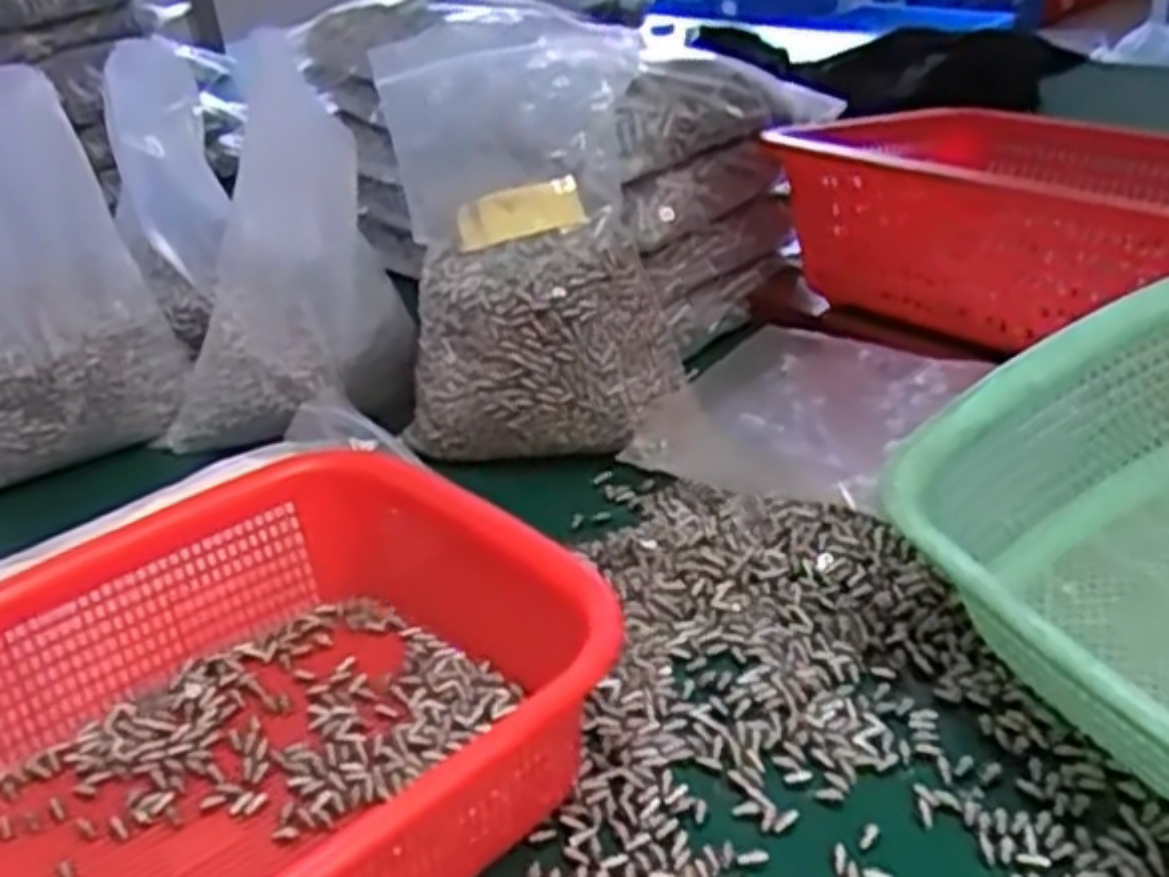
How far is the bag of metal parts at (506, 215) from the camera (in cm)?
61.5
